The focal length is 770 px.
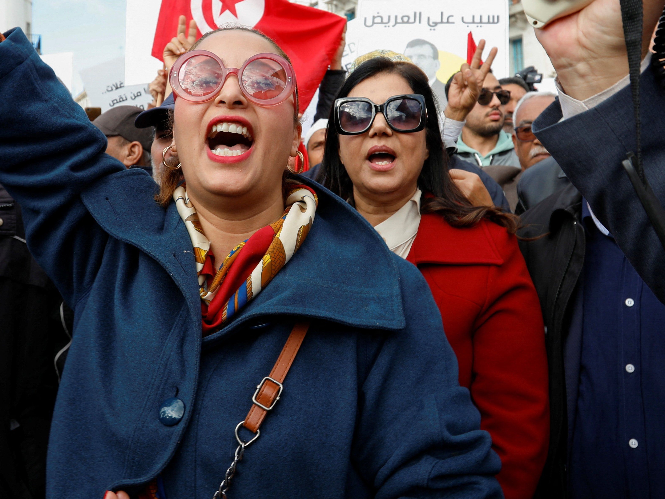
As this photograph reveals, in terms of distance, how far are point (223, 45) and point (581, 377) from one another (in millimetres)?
1509

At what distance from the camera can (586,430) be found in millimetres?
2469

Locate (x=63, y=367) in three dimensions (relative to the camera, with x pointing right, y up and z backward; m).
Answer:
(-0.71, -0.31, -2.04)

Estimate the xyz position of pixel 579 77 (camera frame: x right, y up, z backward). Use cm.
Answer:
(40, 28, -126)

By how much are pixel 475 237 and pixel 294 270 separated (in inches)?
42.7

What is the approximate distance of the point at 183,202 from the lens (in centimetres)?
187

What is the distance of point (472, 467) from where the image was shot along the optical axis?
65.6 inches

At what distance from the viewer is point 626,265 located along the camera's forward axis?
8.08 ft

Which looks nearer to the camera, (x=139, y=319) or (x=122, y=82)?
(x=139, y=319)

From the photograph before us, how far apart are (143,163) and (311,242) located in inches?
108

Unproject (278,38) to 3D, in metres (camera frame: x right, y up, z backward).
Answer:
(-0.39, 1.50, -5.39)

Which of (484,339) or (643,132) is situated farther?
(484,339)

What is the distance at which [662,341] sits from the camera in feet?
7.73

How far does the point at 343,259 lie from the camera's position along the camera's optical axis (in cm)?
177

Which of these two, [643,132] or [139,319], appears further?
[139,319]

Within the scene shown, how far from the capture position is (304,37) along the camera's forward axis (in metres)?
5.36

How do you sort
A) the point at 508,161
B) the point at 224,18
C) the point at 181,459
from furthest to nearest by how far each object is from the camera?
the point at 508,161
the point at 224,18
the point at 181,459

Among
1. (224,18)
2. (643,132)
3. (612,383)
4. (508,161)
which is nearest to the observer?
(643,132)

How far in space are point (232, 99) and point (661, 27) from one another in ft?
3.19

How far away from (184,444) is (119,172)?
660 millimetres

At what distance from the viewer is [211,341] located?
161 cm

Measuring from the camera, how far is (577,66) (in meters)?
1.26

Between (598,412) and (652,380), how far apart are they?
19 cm
